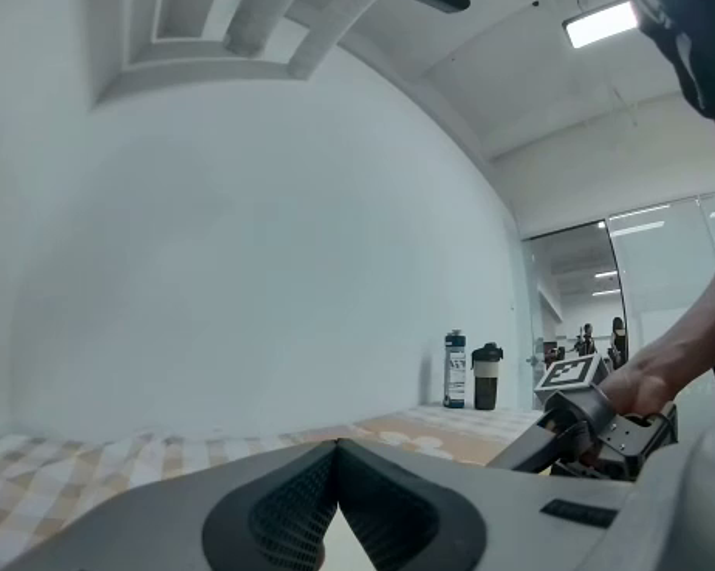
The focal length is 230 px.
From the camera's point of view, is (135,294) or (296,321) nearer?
(135,294)

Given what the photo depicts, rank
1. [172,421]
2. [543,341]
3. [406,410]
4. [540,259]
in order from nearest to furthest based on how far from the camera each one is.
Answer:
[172,421]
[406,410]
[543,341]
[540,259]

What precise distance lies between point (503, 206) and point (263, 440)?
8.904 ft

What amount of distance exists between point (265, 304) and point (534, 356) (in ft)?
8.143

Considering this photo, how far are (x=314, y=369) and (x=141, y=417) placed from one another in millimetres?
367

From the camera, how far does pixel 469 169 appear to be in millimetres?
1669

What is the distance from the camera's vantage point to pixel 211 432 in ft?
1.097

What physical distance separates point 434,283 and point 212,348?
0.800 meters

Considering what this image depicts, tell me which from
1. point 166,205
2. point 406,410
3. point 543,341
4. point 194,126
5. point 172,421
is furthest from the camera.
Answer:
point 543,341

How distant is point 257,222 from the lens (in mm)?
503

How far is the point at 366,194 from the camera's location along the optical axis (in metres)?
0.770

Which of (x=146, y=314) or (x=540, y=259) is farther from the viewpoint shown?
(x=540, y=259)

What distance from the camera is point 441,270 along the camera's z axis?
98.3 cm

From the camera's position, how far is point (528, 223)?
2338 mm

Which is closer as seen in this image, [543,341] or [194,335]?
[194,335]

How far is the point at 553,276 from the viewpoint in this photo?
256.1cm

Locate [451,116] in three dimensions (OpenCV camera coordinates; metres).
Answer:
(0.952, -1.724, 2.081)

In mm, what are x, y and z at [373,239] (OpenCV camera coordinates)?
(52, -148, 741)

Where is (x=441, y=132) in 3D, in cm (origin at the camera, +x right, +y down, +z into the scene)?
(59.0, -107.7, 147.8)

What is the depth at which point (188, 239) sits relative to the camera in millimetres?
398

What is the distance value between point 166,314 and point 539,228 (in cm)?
311.4

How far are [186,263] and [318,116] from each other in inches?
26.00

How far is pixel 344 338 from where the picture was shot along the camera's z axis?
0.584 meters
